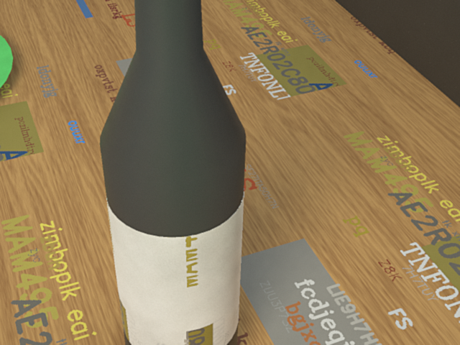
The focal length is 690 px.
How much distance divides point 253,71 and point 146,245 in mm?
435

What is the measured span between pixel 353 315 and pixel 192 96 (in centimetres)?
25.5

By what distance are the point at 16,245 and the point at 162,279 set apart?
22.3 centimetres

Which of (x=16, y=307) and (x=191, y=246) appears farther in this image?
(x=16, y=307)

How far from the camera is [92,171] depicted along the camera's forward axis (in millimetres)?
626

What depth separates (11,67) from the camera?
0.73 metres

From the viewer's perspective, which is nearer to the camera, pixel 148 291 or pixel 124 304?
pixel 148 291

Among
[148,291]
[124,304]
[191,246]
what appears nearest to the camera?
[191,246]

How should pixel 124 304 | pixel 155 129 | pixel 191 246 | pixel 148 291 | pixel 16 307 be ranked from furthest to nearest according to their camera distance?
pixel 16 307, pixel 124 304, pixel 148 291, pixel 191 246, pixel 155 129

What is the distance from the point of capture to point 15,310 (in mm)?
504

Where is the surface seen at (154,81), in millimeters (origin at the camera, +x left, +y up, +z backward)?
(35, 42, -317)

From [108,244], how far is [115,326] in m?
0.08

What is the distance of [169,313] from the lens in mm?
393

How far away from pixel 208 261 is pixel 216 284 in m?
0.02

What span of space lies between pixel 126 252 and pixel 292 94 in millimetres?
395

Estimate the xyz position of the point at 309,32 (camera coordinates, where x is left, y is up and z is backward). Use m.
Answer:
(-0.096, 0.169, -0.833)

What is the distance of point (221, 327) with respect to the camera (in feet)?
1.38

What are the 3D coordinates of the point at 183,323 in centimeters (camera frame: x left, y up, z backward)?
(2.7, -8.7, -39.9)

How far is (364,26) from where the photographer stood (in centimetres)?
84.9

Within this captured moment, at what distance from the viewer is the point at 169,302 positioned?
0.39 m

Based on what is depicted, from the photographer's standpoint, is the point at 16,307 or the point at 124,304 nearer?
the point at 124,304

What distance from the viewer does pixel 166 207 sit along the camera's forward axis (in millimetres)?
340

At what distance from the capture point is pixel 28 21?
840mm
